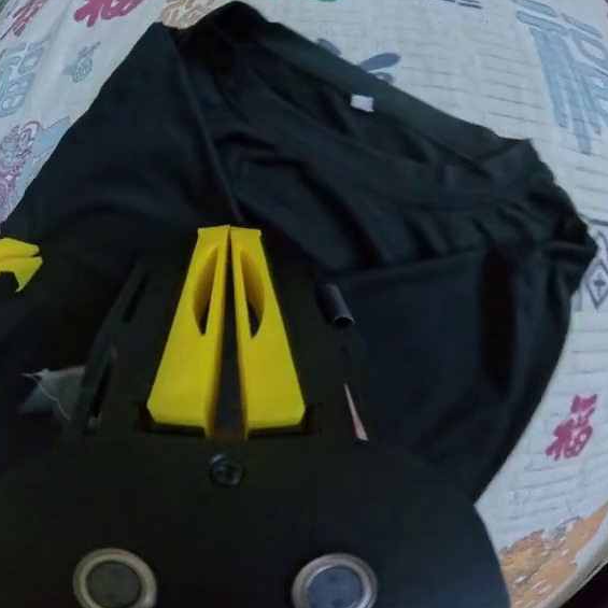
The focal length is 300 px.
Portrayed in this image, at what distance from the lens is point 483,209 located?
0.151 m

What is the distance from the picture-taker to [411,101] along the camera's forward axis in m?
0.149

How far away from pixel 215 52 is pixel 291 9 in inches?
2.79

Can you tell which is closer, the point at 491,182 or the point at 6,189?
the point at 491,182

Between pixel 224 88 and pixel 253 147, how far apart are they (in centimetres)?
5.1

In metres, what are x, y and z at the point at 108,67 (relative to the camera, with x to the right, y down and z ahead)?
(-0.166, -0.205, 0.169)

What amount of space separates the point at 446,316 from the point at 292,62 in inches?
6.87

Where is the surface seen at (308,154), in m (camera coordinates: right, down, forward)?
(0.005, -0.082, 0.155)

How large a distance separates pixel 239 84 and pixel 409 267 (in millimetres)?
152

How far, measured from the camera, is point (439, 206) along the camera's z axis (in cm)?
15.3

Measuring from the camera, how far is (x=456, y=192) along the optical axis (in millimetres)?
151

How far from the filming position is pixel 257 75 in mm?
153

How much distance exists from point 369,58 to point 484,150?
9.1 cm

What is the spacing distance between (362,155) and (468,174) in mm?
63

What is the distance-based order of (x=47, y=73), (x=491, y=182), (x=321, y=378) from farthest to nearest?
1. (x=47, y=73)
2. (x=491, y=182)
3. (x=321, y=378)

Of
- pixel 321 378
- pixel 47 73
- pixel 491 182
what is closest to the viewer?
pixel 321 378

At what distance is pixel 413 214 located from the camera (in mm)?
157

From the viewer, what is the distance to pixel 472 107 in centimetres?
14.8

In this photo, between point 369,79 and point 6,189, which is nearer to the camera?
point 369,79

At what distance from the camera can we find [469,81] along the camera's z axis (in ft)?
0.483

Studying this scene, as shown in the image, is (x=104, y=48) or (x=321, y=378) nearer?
(x=321, y=378)

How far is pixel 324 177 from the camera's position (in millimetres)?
155

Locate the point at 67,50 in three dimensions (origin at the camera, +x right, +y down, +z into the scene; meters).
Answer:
(-0.244, -0.266, 0.173)
